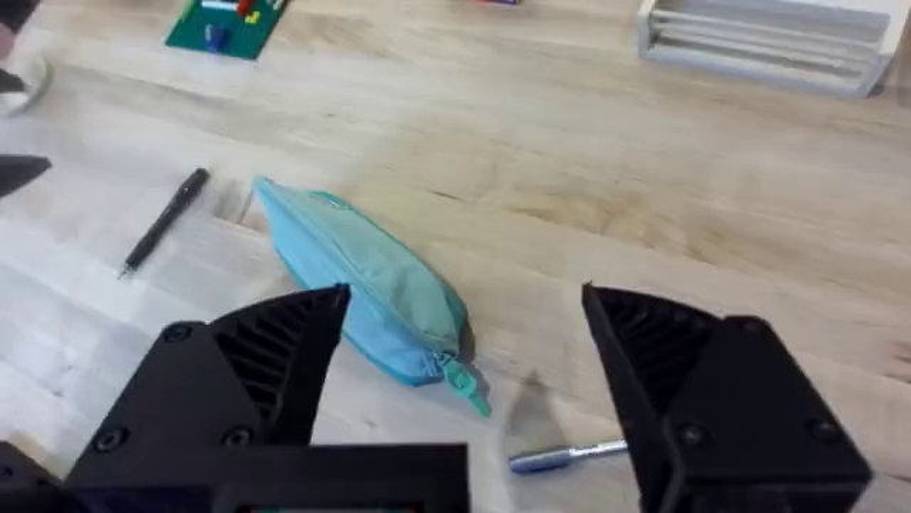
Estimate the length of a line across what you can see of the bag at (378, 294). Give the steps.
Physical span ≈ 25.3 cm
Edge pixels: (252, 187), (487, 388)
Span in the image = sqrt((487 - 252)^2 + (388 - 187)^2) = 309 px
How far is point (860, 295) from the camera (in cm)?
36.3
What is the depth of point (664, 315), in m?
0.152
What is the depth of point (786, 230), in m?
0.392
